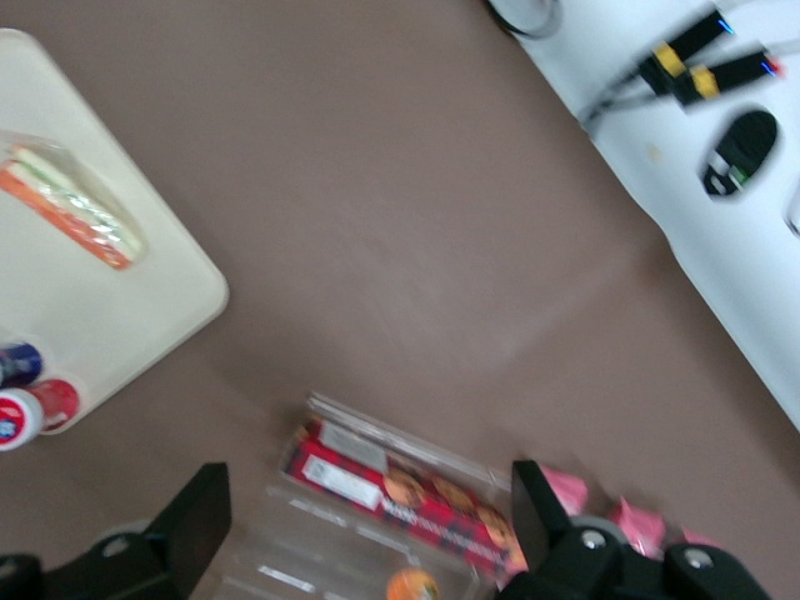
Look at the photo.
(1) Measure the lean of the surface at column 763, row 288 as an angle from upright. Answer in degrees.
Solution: 84 deg.
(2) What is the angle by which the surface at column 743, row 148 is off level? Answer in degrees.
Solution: 7 deg.
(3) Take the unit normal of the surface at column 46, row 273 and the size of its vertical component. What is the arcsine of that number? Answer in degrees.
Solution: 89 deg.
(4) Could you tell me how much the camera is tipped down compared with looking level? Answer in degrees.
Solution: 85 deg.
